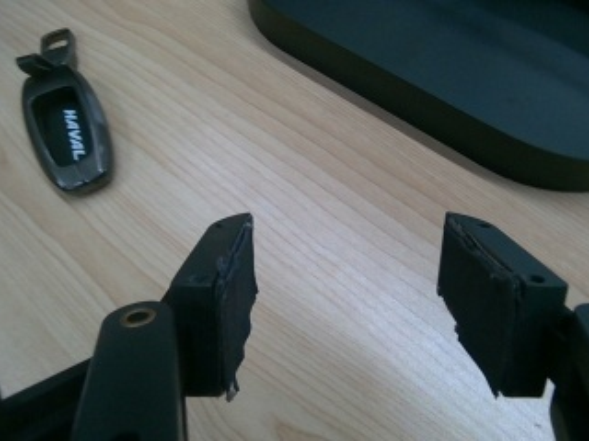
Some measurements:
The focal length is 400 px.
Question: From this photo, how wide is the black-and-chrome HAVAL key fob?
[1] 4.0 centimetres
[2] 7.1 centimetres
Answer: 1

